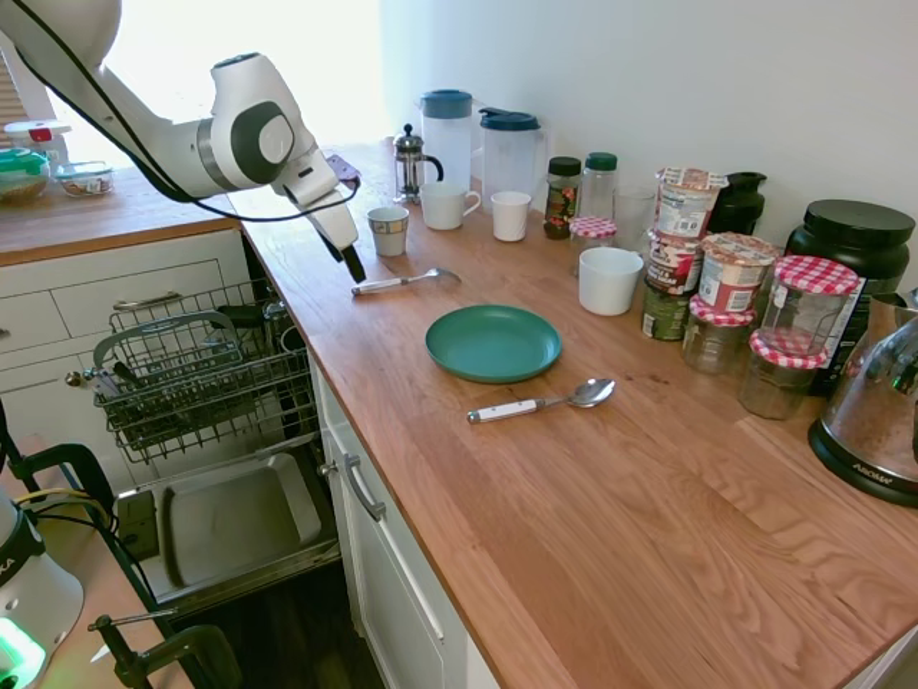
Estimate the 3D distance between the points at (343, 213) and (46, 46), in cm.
35.5
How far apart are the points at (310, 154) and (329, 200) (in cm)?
7.0
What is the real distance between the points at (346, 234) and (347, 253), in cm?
6.6
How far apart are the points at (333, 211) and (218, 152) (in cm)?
16.3
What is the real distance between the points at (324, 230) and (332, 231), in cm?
1.0
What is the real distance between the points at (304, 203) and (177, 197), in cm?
15.6
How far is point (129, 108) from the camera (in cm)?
62.6
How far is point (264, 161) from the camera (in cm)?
65.9
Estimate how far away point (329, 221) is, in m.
0.762
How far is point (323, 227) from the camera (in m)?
0.762
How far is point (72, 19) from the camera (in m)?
0.463
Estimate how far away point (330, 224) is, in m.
0.764
